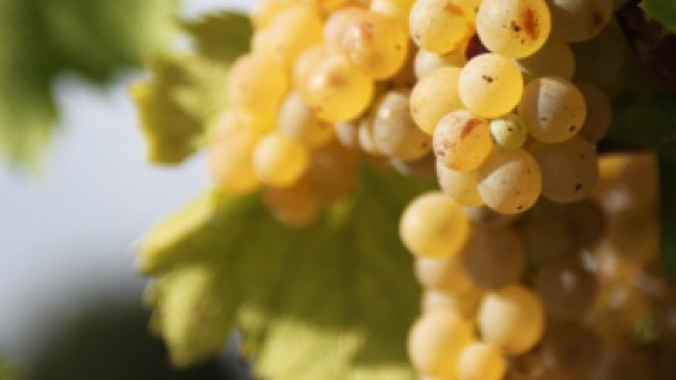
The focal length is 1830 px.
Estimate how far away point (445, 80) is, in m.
0.360
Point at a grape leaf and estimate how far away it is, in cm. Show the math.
Location: (289, 284)
Edges: (143, 271), (416, 289)
Span in pixels = √((416 − 143)² + (289 − 271)²) = 274 px
Physical span ≈ 7.1 cm
Distance = focal length × physical span ÷ span in pixels = 1830 × 7.1 ÷ 274 = 47.4 cm
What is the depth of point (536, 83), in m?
0.353
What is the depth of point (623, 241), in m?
0.437
